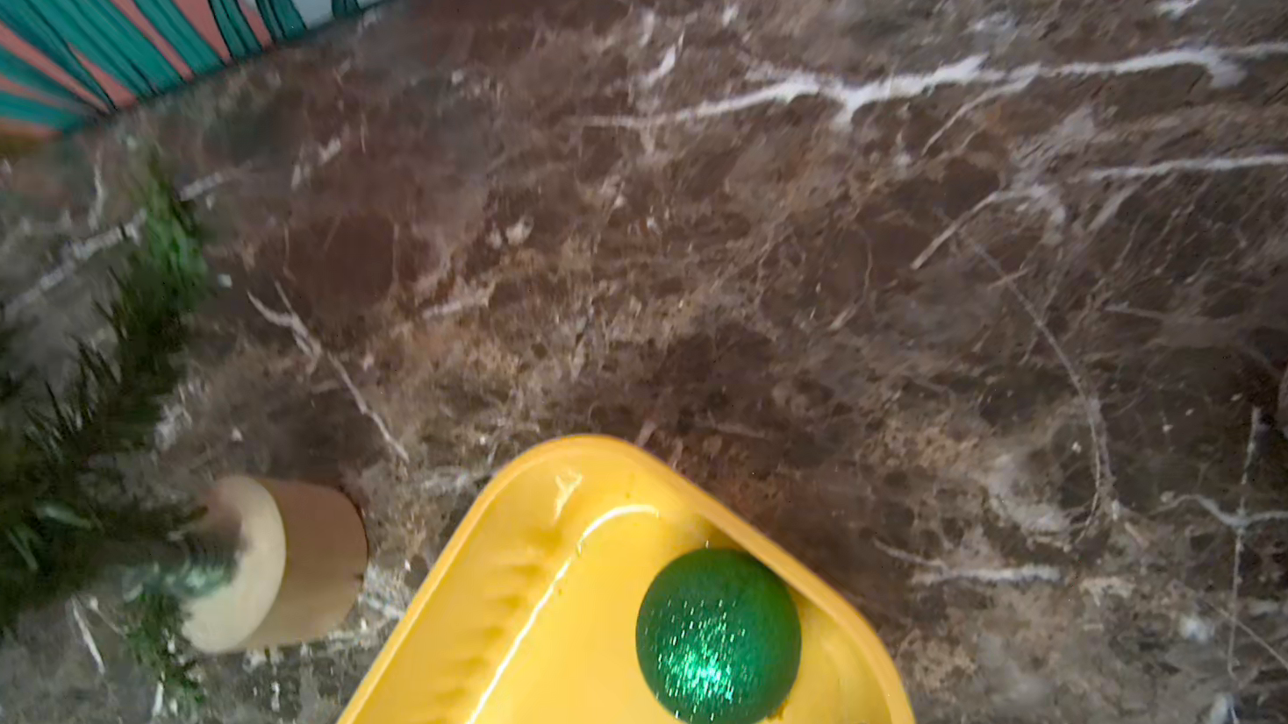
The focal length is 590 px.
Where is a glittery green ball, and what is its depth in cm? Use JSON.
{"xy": [719, 643], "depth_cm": 18.6}
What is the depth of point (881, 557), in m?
0.227
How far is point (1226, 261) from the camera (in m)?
0.209
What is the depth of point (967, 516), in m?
0.220
